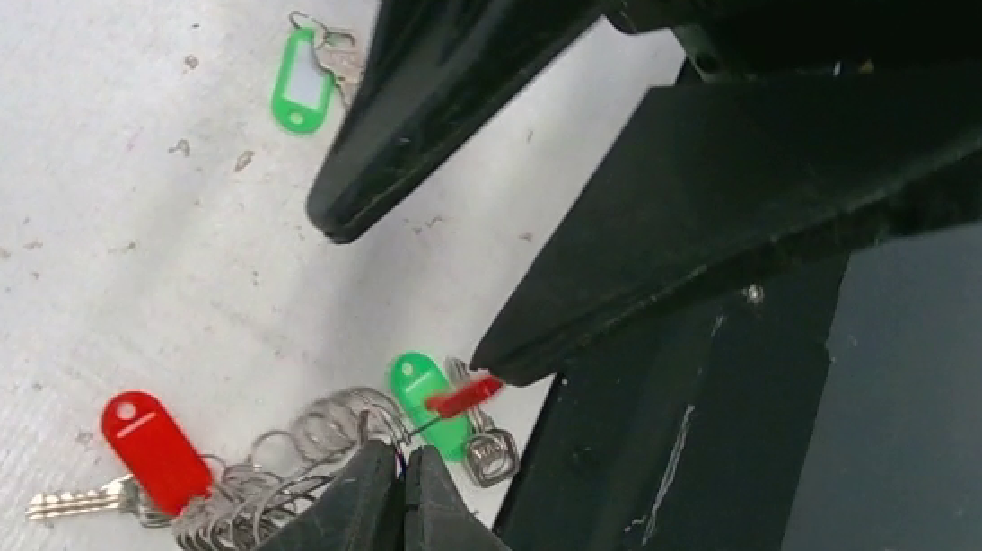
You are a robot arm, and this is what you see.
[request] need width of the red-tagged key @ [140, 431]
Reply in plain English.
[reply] Edge to edge, the red-tagged key @ [140, 431] spans 2.1cm.
